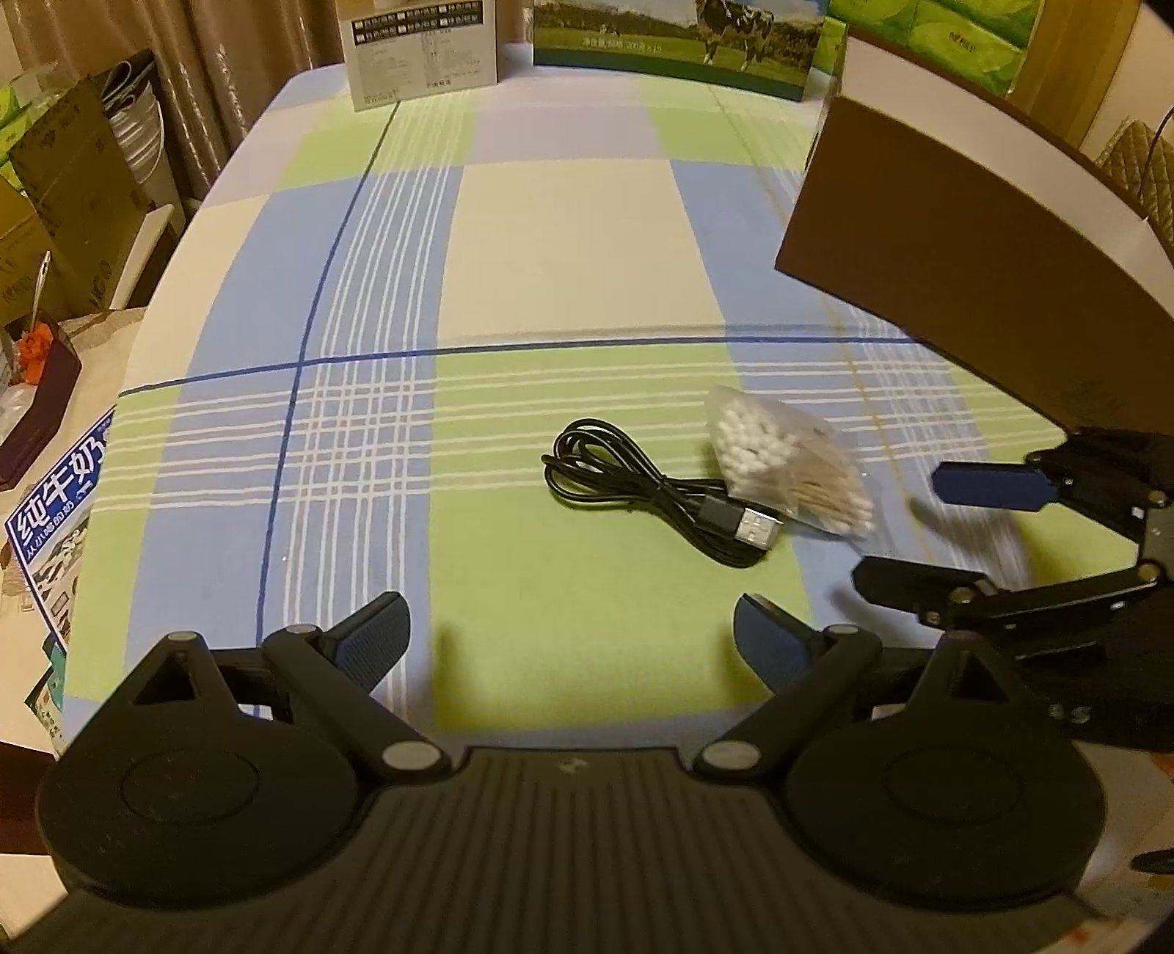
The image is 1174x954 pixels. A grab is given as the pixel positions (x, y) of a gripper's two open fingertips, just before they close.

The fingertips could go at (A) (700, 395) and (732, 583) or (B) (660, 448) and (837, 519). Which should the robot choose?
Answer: A

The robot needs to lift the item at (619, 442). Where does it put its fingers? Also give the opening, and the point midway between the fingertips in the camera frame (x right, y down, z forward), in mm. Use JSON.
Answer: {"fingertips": [[698, 397], [732, 581]], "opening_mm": 81, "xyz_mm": [56, 5, 212]}

